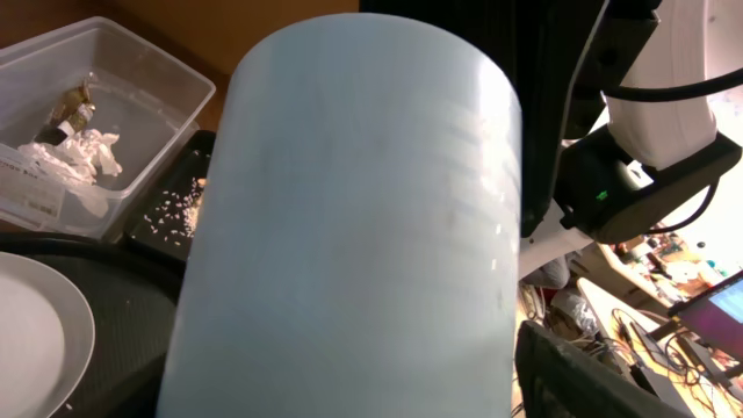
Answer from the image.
Question: How far left/right must the TCP travel to sit in line with the white plate at (48,325)? Use a full sentence.
Answer: The left/right displacement of the white plate at (48,325) relative to the tool tip is 0.309 m to the left.

Question: gripper pushed 0.1 m where it points... still short of the white plate at (48,325)?
Answer: yes

